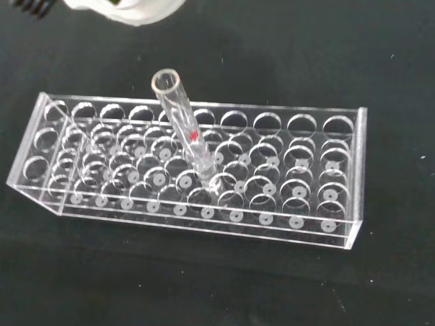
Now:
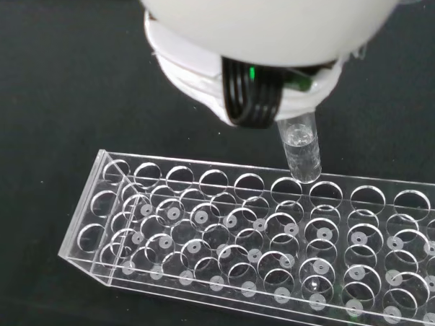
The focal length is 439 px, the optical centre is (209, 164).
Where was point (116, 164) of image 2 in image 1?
[56, 105]
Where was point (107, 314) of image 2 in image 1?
[60, 238]
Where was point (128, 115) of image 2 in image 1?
[75, 62]
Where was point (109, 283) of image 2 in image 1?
[60, 212]
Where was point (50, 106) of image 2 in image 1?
[2, 56]
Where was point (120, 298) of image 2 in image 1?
[70, 224]
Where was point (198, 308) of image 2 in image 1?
[138, 229]
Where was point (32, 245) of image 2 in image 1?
out of view
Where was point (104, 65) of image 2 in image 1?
[51, 16]
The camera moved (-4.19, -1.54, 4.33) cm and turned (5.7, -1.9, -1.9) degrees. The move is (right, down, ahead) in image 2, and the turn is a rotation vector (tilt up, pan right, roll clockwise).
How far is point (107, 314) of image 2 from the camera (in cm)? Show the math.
Same point in image 1: (60, 238)
Lens distortion: small
Without the rotation = (60, 238) rotated by (-5.7, 1.9, 1.9) degrees = (70, 278)
Disparity in x = 70 - 107 = -37 px
Pixels from centre = 70 - 209 = -139 px
Depth = (focal length × move right - pixels from centre × move ahead) / disparity = (439 × (-4.19) - (-139) × 4.33) / (-37) = (-1839.41 - (-601.87)) / (-37) = -1237.54 / (-37) = 33.4 cm
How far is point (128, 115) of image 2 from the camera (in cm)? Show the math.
Same point in image 1: (75, 62)
Lens distortion: small
Without the rotation = (75, 62) rotated by (-5.7, 1.9, 1.9) degrees = (96, 104)
Disparity in x = 96 - 128 = -32 px
Pixels from centre = 96 - 209 = -113 px
Depth = (focal length × move right - pixels from centre × move ahead) / disparity = (439 × (-4.19) - (-113) × 4.33) / (-32) = (-1839.41 - (-489.29)) / (-32) = -1350.12 / (-32) = 42.2 cm
